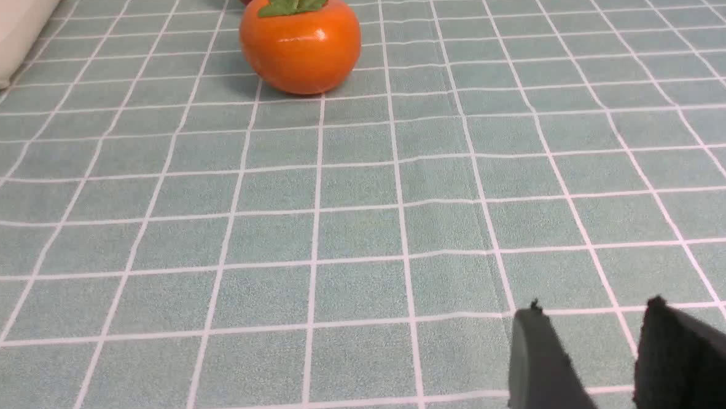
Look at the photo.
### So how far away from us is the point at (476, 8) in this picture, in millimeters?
506mm

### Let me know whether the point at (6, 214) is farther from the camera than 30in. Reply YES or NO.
NO

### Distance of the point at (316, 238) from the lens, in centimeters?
30.4cm

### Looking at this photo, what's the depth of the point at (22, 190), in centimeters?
34.7cm

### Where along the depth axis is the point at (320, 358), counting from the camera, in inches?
9.8in

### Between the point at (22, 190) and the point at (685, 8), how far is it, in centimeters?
53.0cm

